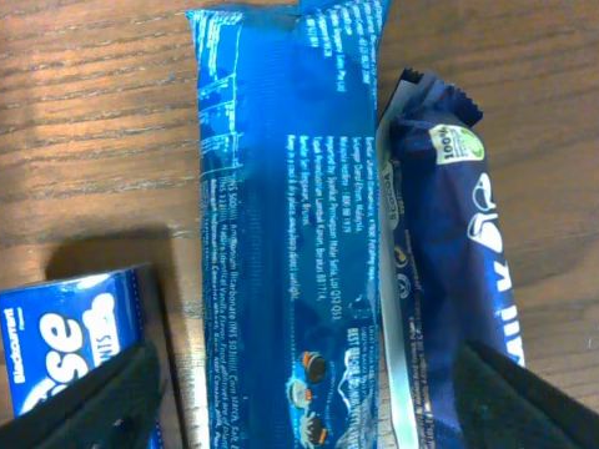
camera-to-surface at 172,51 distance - 13cm
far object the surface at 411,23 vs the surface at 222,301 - The surface at 411,23
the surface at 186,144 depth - 13cm
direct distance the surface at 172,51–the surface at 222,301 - 9cm
